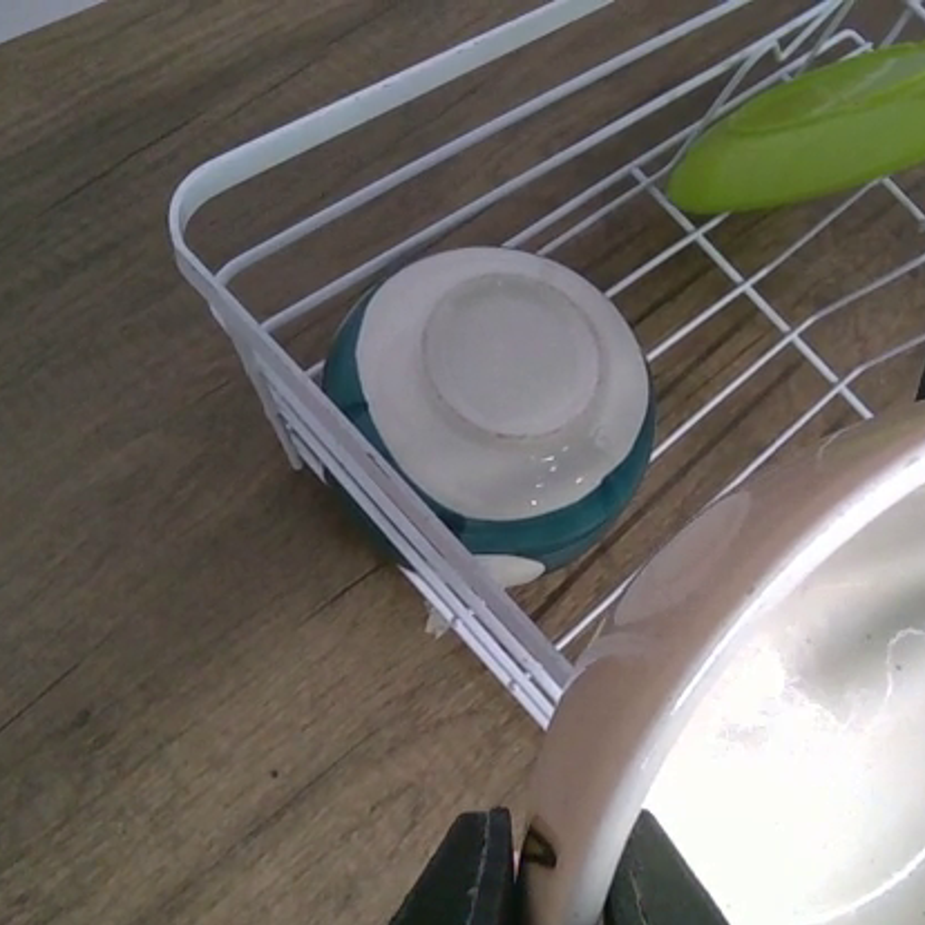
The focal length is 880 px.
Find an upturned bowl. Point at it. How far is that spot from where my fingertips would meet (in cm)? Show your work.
Where the fingertips would meet: pixel (557, 862), depth ~ 9.5 cm
Upturned bowl: pixel (499, 414), depth ~ 25.4 cm
Ahead = object depth - fingertip depth = 25.4 - 9.5 = 15.9 cm
Right of the fingertips ~ -1.6 cm
Down from the fingertips ~ -7.2 cm
Distance = sqrt(ahead**2 + right**2 + down**2) = sqrt(15.9**2 + (-1.6)**2 + (-7.2)**2) = 17.5 cm
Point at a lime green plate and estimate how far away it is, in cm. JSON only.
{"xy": [845, 124], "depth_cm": 30.8}
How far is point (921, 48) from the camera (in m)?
0.342
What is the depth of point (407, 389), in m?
0.255
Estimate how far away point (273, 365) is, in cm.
20.7
